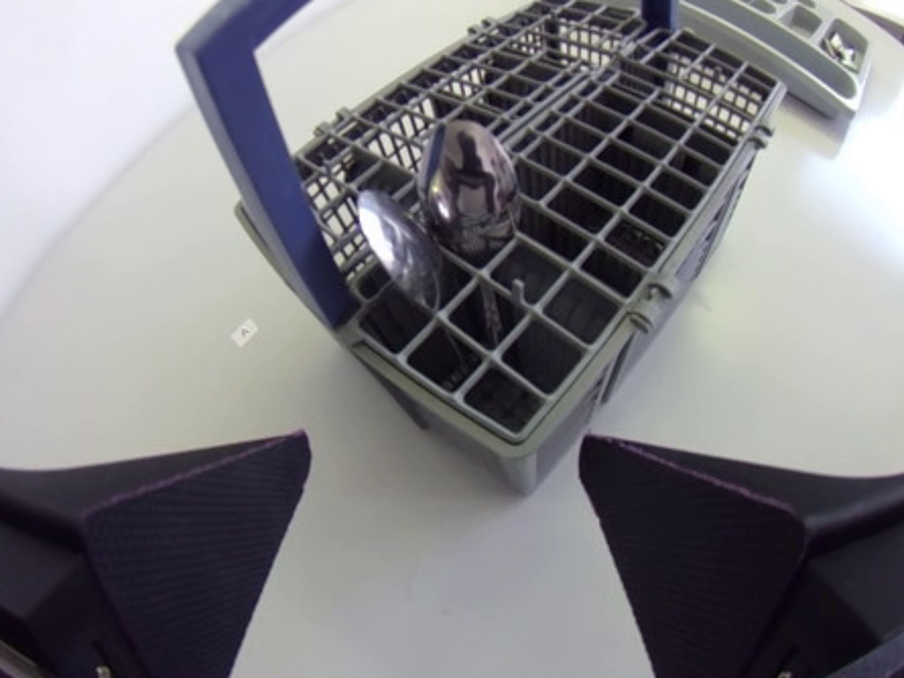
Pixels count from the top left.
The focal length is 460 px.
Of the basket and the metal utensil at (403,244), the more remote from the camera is the basket.
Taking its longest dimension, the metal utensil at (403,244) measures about 0.035 m.
